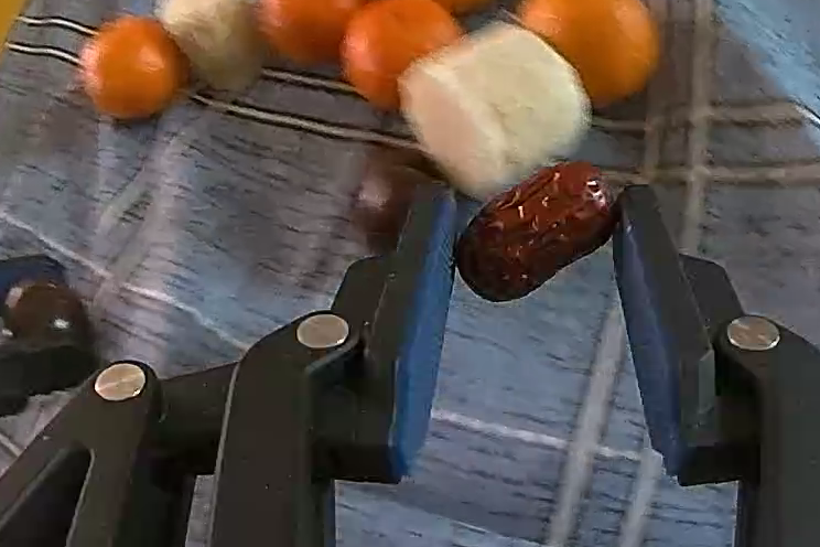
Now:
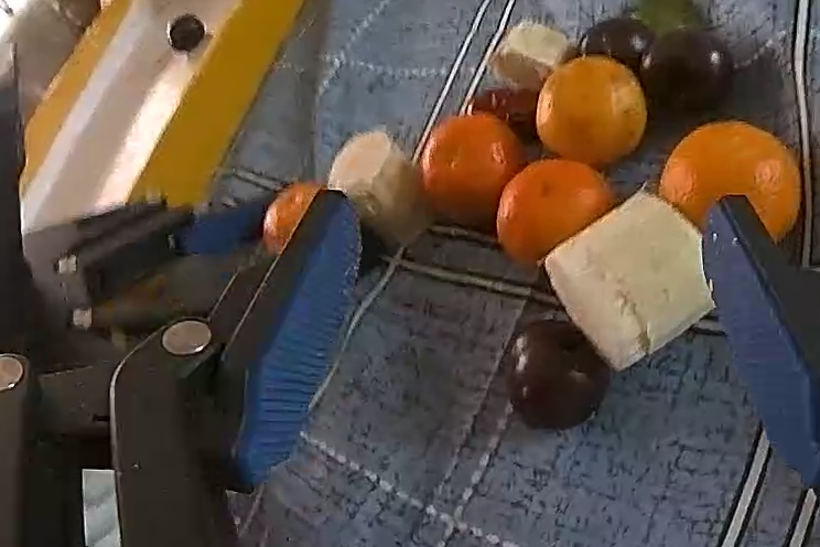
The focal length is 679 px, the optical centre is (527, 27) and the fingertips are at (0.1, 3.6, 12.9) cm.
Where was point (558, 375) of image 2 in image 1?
[405, 212]
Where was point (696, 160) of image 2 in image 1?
out of view
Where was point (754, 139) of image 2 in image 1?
out of view
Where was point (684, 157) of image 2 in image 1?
out of view
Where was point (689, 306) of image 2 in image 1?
[555, 127]
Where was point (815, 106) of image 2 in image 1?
out of view
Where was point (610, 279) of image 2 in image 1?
[476, 88]
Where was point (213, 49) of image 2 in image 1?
out of view
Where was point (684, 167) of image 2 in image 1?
[546, 2]
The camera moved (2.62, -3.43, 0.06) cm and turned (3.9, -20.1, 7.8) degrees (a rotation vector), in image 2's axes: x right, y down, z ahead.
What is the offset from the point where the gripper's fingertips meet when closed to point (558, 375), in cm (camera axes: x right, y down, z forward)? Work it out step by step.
Same point in image 1: (405, 212)
Lens distortion: too large to triangulate
Depth: about 14.9 cm
Right of the camera: about 0.8 cm
Down from the camera: about 8.4 cm
From the fingertips = (right, down, depth) - fingertips = (0.8, 8.4, 14.9) - (0.1, 3.6, 12.9) = (0.7, 4.8, 2.0) cm
Would the fingertips close on that exact spot? no
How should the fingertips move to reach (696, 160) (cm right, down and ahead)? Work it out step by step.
Same point in image 1: out of view, so can't triangulate
Depth: about 16.4 cm
Right of the camera = (x - centre x) * depth / focal length = (696 - 527) * 16.4 / 679 = 4.1 cm
Down from the camera = (y - centre y) * depth / focal length = (160 - 27) * 16.4 / 679 = 3.2 cm
From the fingertips = (right, down, depth) - fingertips = (4.1, 3.2, 16.4) - (0.1, 3.6, 12.9) = (4.0, -0.4, 3.5) cm
Would the fingertips close on that exact spot? no
